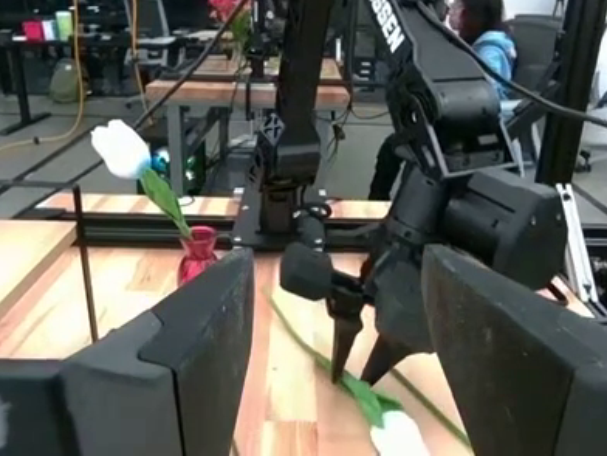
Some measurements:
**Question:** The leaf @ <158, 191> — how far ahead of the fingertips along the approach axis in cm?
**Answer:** 30.3 centimeters

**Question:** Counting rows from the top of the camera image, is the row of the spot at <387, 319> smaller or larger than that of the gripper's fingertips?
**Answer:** Larger

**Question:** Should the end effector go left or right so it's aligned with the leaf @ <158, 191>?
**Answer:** Left

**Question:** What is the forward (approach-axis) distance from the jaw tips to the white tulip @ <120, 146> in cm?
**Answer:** 27.8 centimeters

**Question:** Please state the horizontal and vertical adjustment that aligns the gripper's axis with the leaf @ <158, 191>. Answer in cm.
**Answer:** Left 13.0 centimeters, down 9.9 centimeters

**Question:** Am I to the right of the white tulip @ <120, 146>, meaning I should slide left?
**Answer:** Yep

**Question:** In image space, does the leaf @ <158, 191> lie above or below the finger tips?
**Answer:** Above

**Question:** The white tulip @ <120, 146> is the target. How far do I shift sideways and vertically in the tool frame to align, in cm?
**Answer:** Left 14.9 centimeters, down 5.2 centimeters

